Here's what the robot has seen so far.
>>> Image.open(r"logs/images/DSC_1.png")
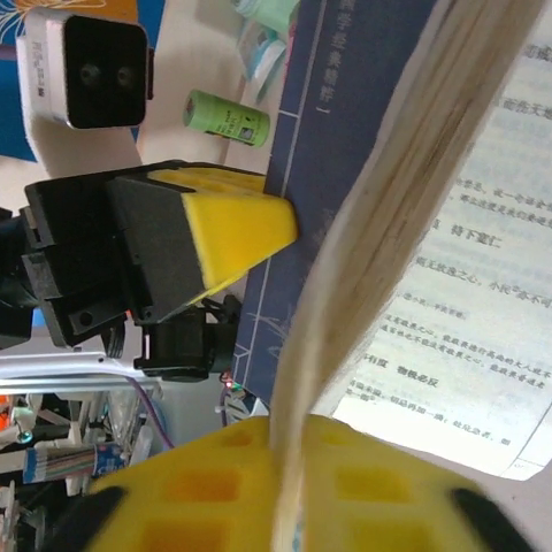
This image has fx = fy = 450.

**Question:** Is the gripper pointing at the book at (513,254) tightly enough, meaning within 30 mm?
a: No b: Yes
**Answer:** a

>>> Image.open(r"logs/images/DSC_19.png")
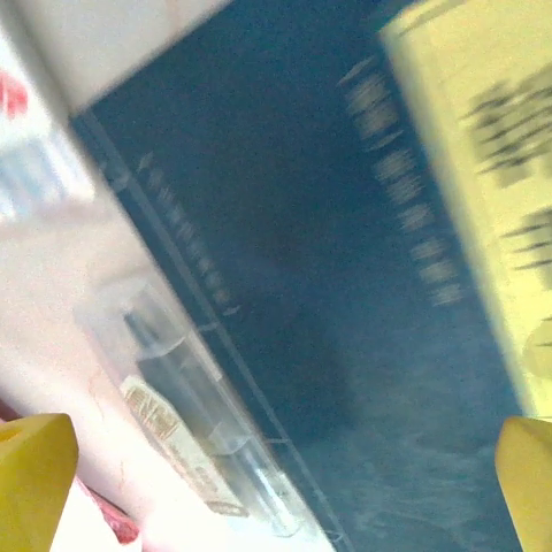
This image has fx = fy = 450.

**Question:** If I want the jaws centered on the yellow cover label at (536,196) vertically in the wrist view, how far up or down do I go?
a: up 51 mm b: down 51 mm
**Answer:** a

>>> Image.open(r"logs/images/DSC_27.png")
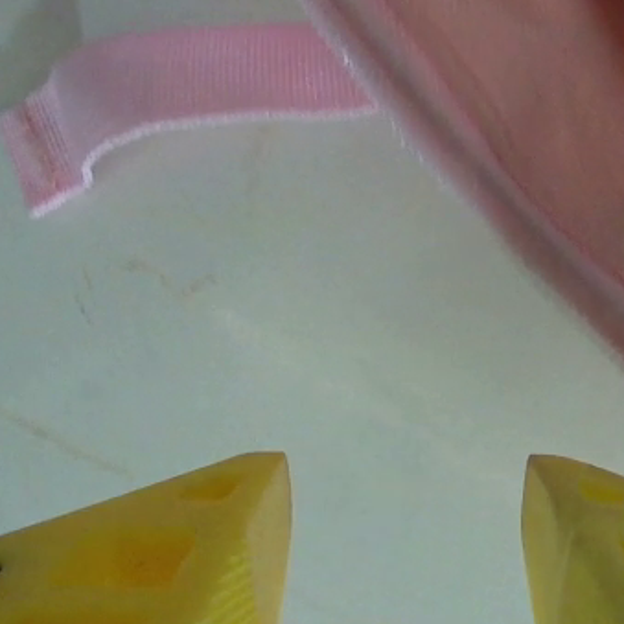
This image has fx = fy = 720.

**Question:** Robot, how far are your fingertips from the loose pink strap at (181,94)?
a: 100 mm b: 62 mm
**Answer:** a

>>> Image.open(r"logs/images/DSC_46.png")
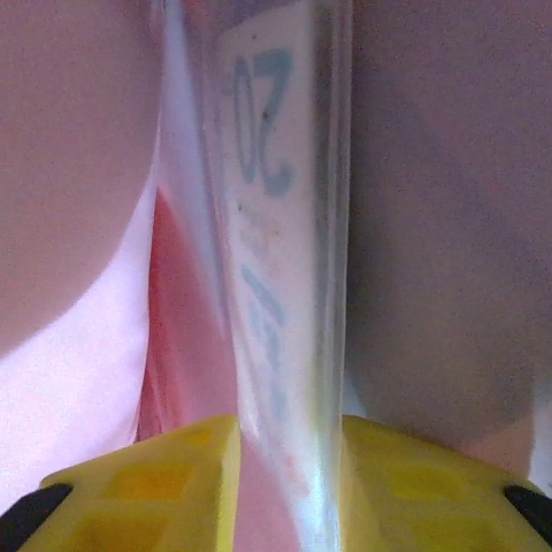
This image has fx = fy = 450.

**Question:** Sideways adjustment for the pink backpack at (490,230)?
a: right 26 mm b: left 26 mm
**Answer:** a

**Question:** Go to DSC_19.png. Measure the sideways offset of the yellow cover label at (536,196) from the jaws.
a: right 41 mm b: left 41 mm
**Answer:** a

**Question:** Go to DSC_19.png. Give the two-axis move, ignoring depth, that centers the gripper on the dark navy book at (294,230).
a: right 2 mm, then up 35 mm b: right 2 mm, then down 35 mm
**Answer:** a

